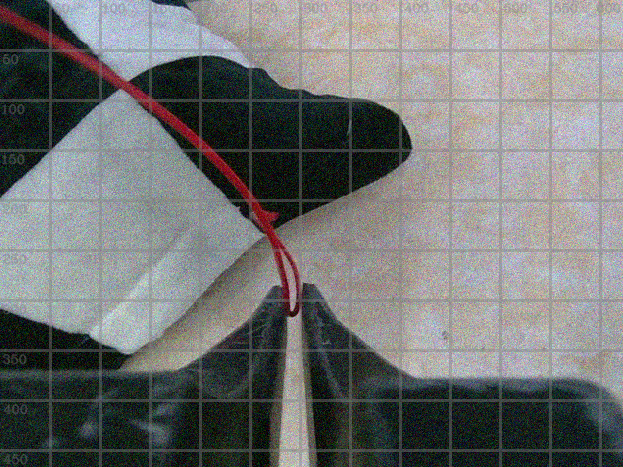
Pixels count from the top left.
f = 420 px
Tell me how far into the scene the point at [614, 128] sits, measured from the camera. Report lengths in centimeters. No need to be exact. 32 centimetres.
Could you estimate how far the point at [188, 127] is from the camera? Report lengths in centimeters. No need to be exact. 25 centimetres.
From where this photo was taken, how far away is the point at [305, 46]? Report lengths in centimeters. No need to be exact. 47 centimetres.
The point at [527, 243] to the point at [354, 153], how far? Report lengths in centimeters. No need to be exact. 14 centimetres.
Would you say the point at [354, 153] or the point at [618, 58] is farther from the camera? The point at [618, 58].
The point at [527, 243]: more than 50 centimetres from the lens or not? No.
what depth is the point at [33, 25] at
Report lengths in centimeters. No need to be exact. 28 centimetres.
